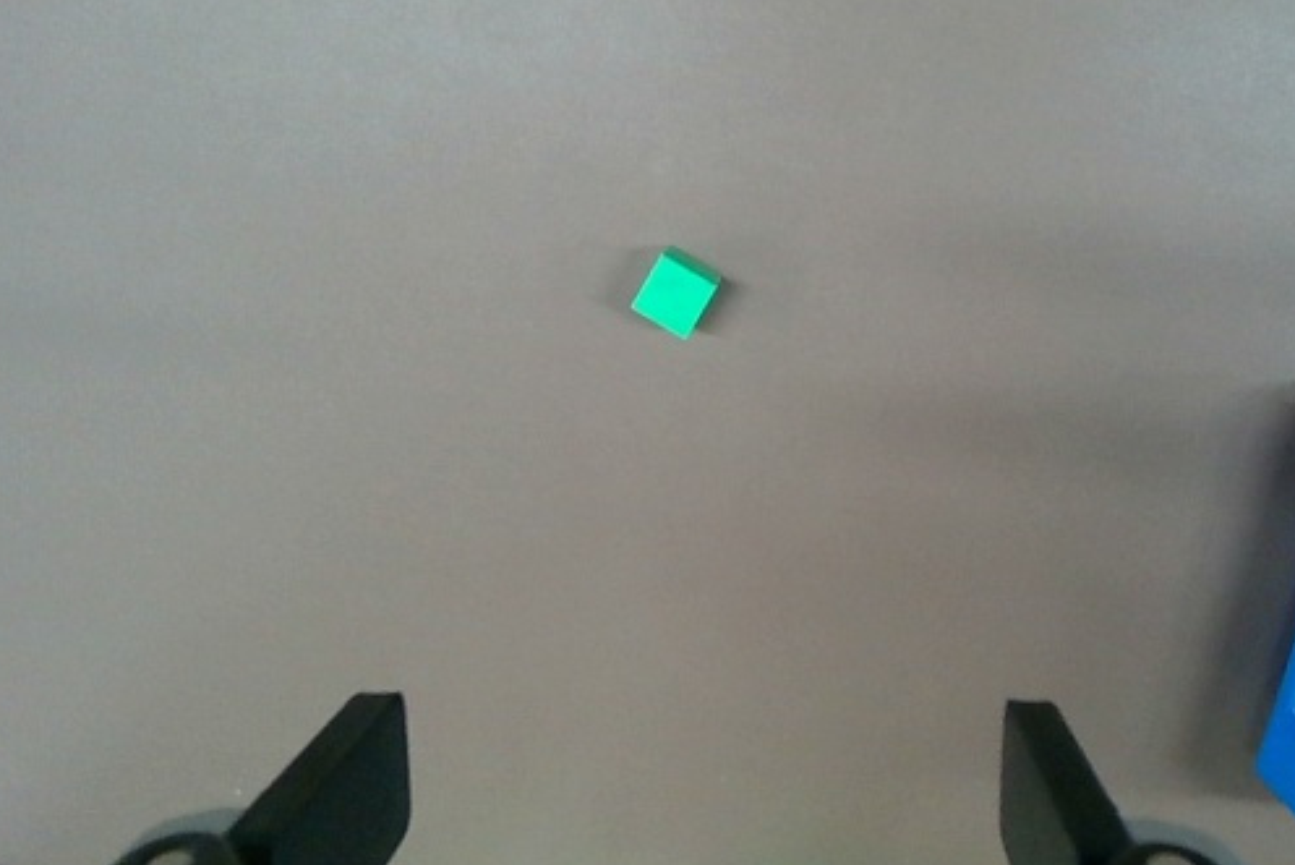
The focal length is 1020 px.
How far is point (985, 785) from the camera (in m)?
0.65
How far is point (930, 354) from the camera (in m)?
0.58
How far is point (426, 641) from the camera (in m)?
0.64
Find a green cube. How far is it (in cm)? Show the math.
Location: (674, 293)
Edge pixels: (657, 326), (696, 261)
Size in the image = √((696 - 657)² + (326 - 261)²) = 76 px
Physical size ≈ 4.1 cm
Distance = focal length · physical size / size in the image = 1020 · 4.1 / 76 = 55.0 cm
